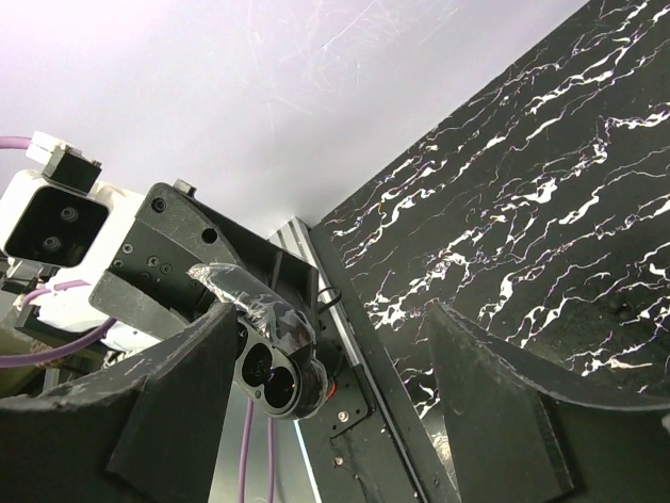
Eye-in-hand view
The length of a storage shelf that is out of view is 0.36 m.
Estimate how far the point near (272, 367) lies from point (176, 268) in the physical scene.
About 4.2 inches.

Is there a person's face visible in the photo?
No, there is not.

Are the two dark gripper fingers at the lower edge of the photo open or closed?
They are open.

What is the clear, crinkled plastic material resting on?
The dark device with round lenses.

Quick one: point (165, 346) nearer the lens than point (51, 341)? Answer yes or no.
yes

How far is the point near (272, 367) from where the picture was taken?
About 6.0 inches.

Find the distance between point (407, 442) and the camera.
Around 19.6 inches.

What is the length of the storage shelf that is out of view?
0.36 m

